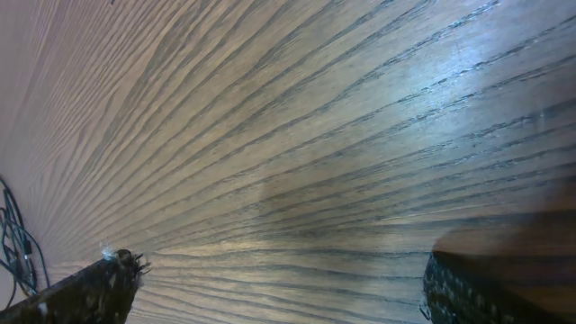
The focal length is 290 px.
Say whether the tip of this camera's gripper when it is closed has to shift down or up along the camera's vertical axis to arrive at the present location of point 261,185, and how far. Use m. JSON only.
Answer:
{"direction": "up", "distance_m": 0.023}

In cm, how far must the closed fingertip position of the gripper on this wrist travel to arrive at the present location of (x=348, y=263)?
3.4

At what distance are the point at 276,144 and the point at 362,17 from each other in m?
0.058

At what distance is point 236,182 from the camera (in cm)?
14.7

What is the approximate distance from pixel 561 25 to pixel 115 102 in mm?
234

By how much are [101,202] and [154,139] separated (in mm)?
125

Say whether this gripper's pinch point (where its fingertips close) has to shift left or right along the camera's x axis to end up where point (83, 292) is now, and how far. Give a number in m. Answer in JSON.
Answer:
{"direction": "left", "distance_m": 0.048}

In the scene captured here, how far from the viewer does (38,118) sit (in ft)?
1.094

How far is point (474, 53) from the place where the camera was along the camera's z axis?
0.258ft

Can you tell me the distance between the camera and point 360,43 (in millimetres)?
96

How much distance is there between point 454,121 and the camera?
0.085 meters

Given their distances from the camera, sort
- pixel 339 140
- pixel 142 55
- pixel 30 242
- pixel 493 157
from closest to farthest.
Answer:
pixel 493 157 < pixel 339 140 < pixel 142 55 < pixel 30 242

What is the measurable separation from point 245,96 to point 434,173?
84 mm

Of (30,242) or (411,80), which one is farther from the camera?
(30,242)

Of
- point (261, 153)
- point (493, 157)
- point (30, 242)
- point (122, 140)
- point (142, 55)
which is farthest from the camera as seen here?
point (30, 242)

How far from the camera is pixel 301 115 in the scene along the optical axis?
116mm

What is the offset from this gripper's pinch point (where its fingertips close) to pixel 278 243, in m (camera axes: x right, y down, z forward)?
(-0.003, 0.004, 0.043)

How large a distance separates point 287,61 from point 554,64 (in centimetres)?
8.0

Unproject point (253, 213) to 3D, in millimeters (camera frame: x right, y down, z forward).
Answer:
(-16, 26, 144)

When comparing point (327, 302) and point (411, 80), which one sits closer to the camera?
point (411, 80)

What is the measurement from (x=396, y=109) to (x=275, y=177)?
0.060 metres

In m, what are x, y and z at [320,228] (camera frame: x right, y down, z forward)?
(0.015, 0.028, 0.121)

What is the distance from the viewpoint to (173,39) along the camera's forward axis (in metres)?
0.156

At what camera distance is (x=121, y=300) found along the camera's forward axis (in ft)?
0.277

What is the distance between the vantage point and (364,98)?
0.325 ft

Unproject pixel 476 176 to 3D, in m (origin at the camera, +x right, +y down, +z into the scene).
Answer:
(0.055, 0.005, 0.084)

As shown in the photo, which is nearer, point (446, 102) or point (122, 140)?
point (446, 102)
